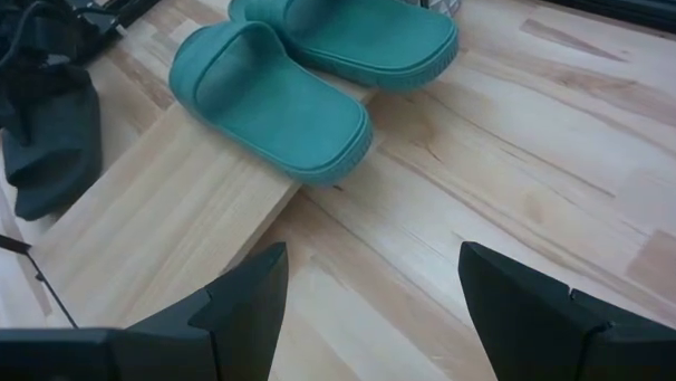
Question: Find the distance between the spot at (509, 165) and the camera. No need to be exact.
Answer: 31 cm

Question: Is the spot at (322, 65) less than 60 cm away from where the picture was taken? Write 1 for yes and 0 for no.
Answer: 1

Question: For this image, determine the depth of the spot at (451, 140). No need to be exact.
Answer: 34 cm

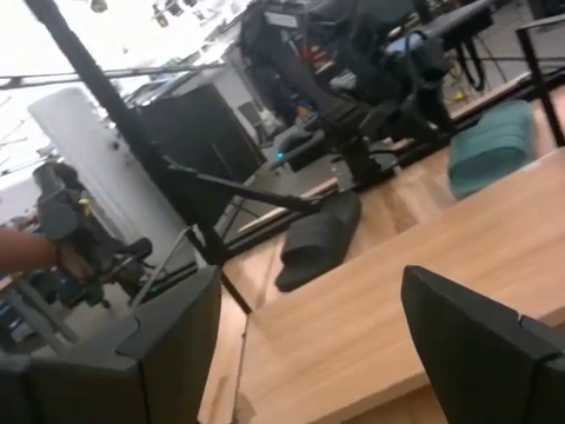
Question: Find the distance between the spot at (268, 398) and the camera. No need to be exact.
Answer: 33 cm

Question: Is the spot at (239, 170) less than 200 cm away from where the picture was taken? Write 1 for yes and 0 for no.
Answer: 0

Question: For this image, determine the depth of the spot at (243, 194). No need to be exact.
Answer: 79 cm

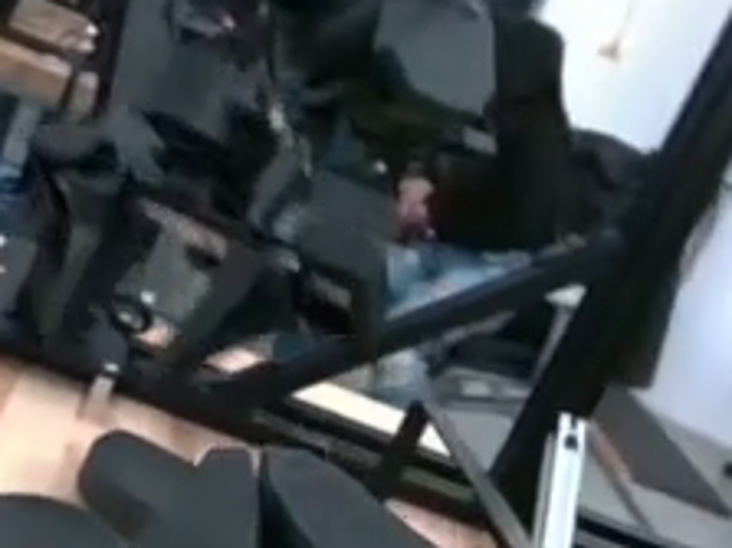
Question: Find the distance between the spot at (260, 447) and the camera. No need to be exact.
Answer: 78 cm

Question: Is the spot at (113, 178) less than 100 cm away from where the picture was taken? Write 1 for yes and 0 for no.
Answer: 1

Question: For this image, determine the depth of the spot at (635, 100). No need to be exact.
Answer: 474 cm

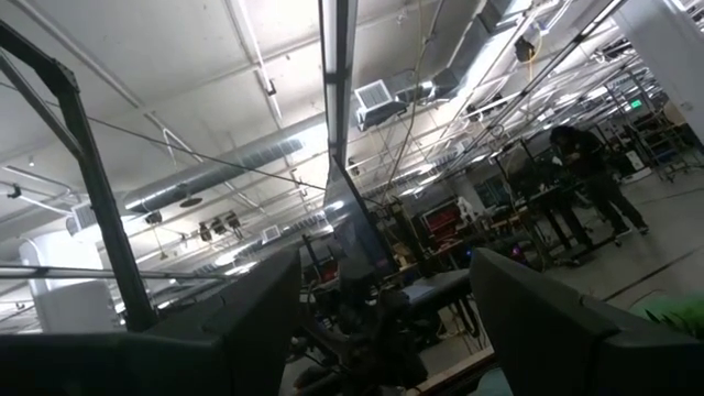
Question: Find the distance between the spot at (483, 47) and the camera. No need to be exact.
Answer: 421 cm

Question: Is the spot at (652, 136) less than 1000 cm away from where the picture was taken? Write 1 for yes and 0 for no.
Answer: 1

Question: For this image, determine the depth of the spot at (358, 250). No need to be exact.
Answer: 140 cm

